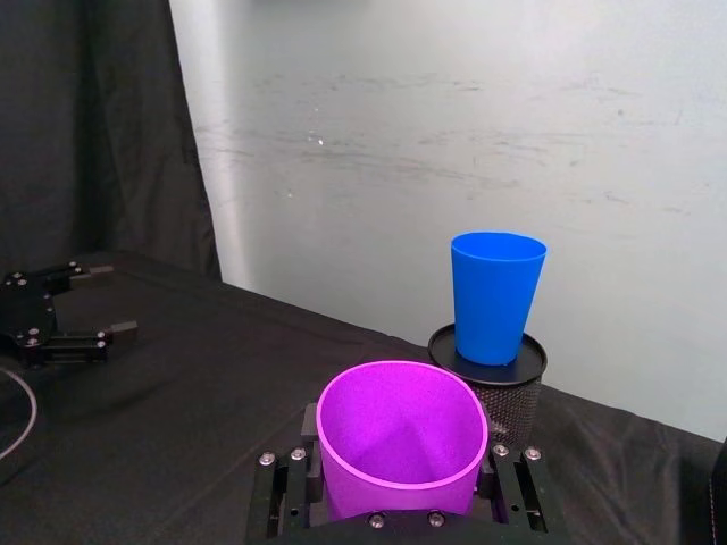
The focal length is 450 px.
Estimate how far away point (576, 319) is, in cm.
70.9
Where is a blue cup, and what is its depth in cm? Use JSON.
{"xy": [495, 266], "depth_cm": 27.6}
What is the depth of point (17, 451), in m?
0.365
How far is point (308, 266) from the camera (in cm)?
98.9
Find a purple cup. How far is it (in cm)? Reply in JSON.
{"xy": [402, 426], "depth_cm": 16.3}
